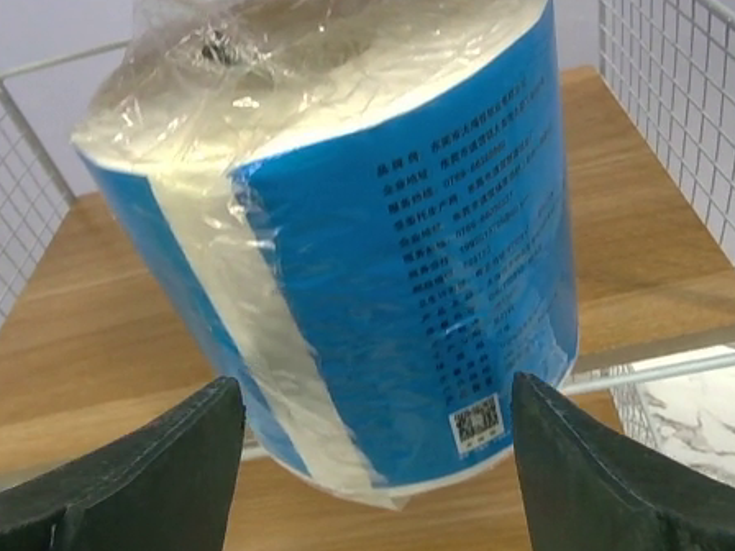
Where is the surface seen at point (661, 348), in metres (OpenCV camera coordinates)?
(0.088, 0.022, 0.187)

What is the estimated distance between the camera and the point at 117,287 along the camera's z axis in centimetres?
28.8

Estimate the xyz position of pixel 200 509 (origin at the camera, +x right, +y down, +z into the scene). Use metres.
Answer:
(-0.030, 0.043, 0.117)

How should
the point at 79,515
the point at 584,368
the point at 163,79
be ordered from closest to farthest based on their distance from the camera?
the point at 79,515 → the point at 163,79 → the point at 584,368

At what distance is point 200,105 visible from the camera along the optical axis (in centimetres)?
12.5

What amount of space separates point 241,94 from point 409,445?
0.086 meters

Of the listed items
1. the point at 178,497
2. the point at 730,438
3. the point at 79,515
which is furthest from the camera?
the point at 730,438

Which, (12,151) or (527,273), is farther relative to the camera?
(12,151)

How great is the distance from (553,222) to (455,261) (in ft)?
0.120

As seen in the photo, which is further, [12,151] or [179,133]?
[12,151]

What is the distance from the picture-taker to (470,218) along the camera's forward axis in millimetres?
125

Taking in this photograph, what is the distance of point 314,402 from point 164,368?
4.43 inches

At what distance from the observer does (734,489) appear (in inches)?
3.04

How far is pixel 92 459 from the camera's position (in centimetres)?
9.7

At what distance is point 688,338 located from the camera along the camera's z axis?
0.185m

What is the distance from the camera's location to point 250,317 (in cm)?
13.0

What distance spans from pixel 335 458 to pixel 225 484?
0.033 m

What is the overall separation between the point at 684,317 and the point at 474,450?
8.3 cm

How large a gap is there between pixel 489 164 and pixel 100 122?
79mm

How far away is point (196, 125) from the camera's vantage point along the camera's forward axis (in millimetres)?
121

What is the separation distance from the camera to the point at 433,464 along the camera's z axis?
0.157 m

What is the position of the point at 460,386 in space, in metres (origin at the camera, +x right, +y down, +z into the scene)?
(0.021, 0.025, 0.145)

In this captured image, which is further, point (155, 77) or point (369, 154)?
point (155, 77)
